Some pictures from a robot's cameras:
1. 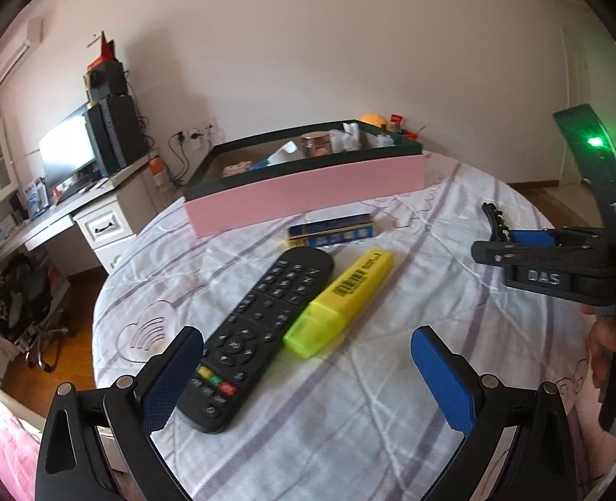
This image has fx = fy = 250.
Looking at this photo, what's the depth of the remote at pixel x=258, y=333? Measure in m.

0.139

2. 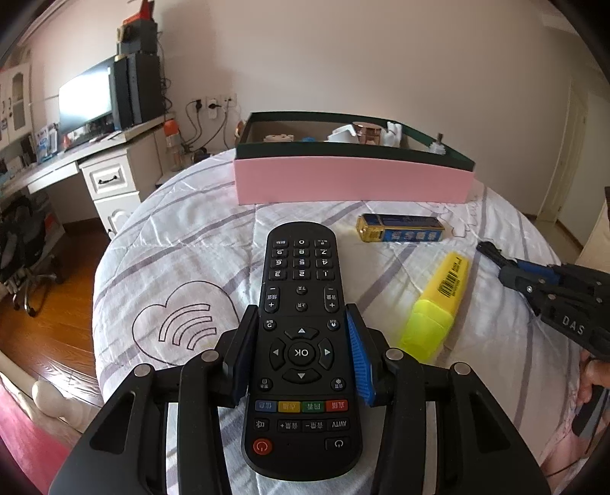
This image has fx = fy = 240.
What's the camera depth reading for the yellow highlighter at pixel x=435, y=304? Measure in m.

0.112

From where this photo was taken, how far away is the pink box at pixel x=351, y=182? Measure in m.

0.218

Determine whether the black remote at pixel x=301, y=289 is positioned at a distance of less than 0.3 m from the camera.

yes

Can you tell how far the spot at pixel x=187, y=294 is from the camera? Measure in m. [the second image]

0.128

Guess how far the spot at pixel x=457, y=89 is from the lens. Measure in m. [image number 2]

1.031

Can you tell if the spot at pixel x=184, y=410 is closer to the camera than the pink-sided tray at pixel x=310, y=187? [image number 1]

yes

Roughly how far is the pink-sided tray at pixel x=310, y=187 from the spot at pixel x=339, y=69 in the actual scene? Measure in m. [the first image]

1.250

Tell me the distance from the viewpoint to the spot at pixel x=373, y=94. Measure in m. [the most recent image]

1.091

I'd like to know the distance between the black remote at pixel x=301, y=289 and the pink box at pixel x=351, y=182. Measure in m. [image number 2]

0.140

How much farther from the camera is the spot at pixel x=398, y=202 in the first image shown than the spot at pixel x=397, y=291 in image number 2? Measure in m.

0.124

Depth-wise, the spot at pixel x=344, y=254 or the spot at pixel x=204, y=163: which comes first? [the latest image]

spot at pixel x=344, y=254

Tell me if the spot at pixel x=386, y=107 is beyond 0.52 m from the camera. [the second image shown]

yes

